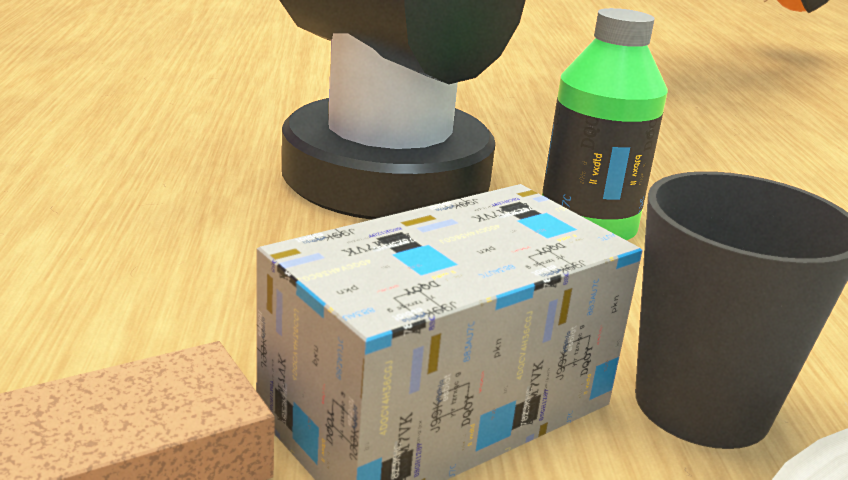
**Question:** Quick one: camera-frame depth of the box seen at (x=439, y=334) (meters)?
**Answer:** 0.291 meters

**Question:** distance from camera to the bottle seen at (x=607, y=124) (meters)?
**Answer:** 0.482 meters

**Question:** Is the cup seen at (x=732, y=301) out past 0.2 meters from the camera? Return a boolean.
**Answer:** true

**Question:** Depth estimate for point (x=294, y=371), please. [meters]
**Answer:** 0.315 meters

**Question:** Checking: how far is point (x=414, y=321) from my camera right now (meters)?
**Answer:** 0.283 meters

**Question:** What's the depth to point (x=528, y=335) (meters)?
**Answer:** 0.321 meters

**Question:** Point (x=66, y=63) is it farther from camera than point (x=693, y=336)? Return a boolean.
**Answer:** true

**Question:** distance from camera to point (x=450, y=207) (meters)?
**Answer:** 0.361 meters

